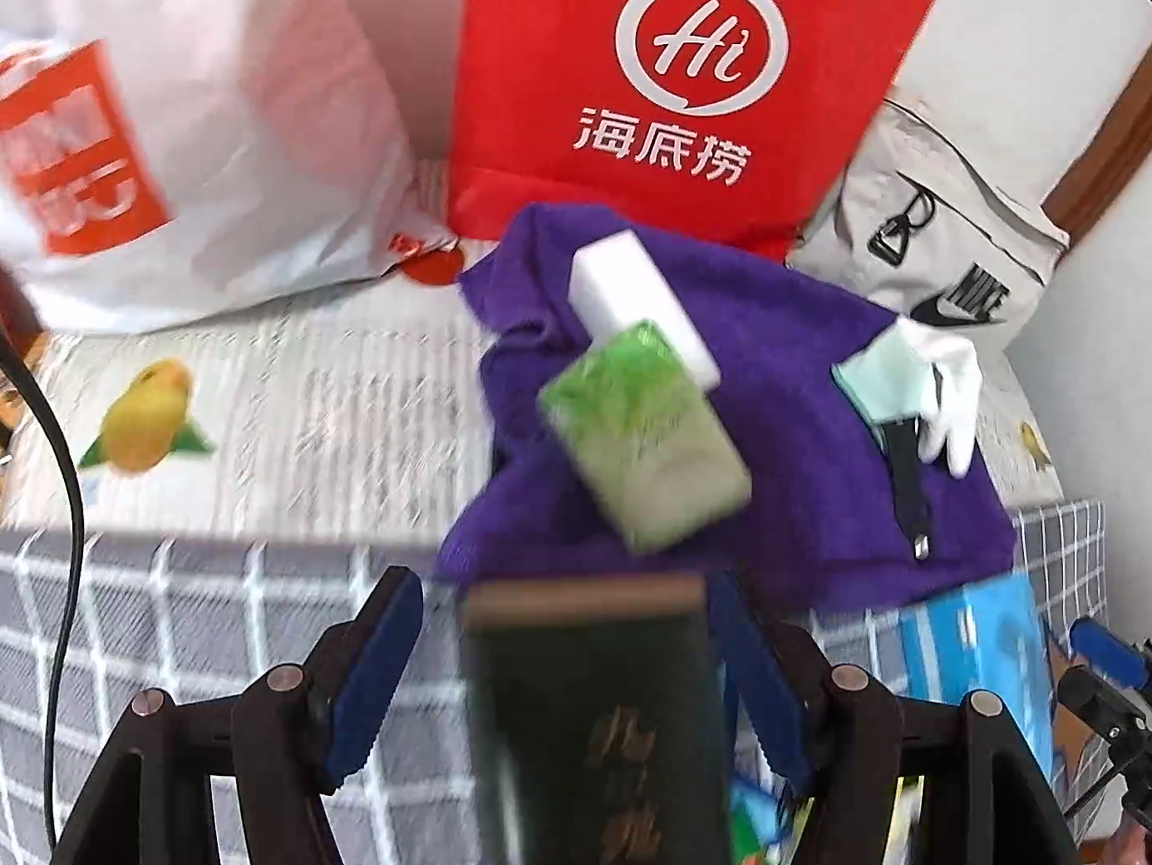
Input: Does the green tissue pack located at column 642, row 434 fit in 2 centimetres of space side to side?
[1] Yes
[2] No
Output: 2
Input: how long the green tissue pack located at column 642, row 434 is?
[1] 1.9 centimetres
[2] 3.8 centimetres
[3] 15.7 centimetres
[4] 7.7 centimetres
Output: 4
Input: The purple towel located at column 817, row 536 — depth?
[1] 7.8 centimetres
[2] 24.2 centimetres
[3] 13.8 centimetres
Output: 2
